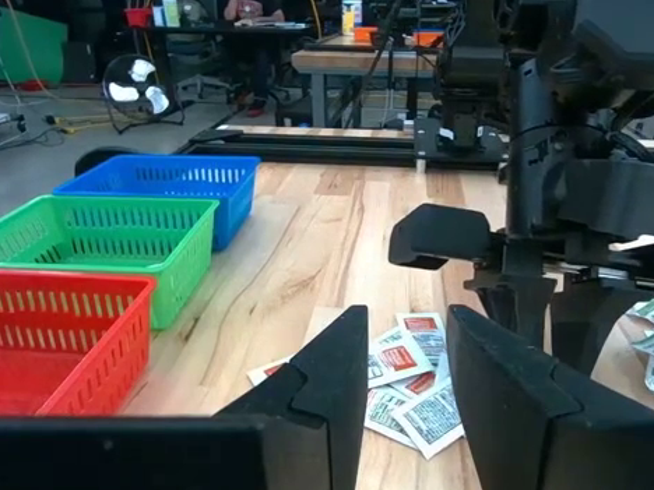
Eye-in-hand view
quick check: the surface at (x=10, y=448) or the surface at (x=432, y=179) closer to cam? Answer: the surface at (x=10, y=448)
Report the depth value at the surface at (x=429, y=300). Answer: 33.7 centimeters
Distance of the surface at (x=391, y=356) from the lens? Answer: 28.3 centimeters
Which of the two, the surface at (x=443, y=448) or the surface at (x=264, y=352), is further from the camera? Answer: the surface at (x=264, y=352)
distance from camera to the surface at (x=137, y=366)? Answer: 27.1 centimeters
